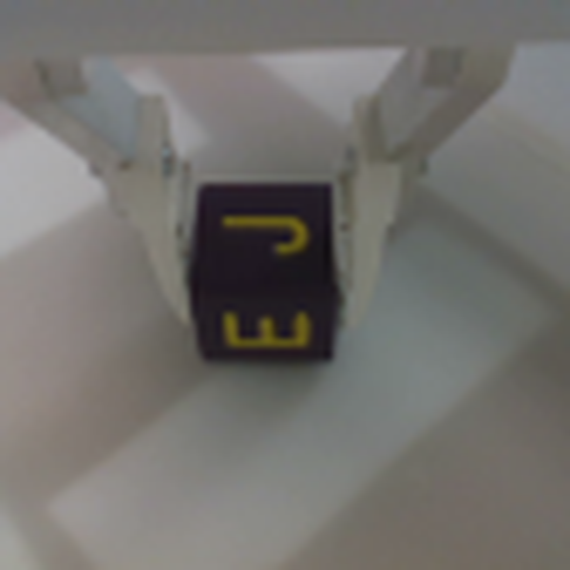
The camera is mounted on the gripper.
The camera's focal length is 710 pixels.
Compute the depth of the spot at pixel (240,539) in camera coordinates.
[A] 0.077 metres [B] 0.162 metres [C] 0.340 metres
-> [B]
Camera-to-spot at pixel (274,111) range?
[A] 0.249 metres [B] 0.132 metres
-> [A]
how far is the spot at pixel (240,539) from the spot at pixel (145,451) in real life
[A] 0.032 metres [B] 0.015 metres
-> [A]
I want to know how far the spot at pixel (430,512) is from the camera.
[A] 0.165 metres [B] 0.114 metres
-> [A]
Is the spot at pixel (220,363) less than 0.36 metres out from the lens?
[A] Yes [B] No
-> [A]
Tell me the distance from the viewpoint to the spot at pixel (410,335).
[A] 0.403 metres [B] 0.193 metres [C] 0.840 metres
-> [B]
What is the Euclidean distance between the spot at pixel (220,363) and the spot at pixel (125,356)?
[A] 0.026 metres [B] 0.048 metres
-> [A]
